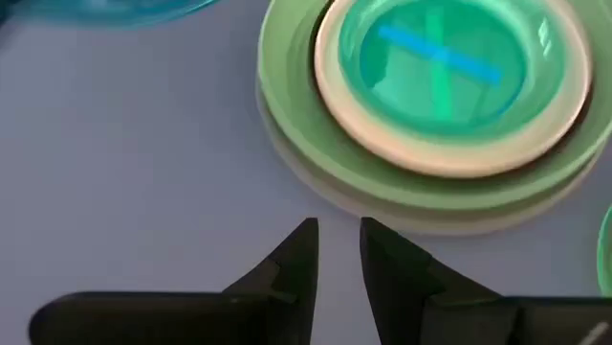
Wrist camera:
The fingertips would draw even with the translucent green plate at pixel (408, 188) after a forward move of 8 cm.
Horizontally, the translucent green plate at pixel (408, 188) is offset from the gripper to the right.
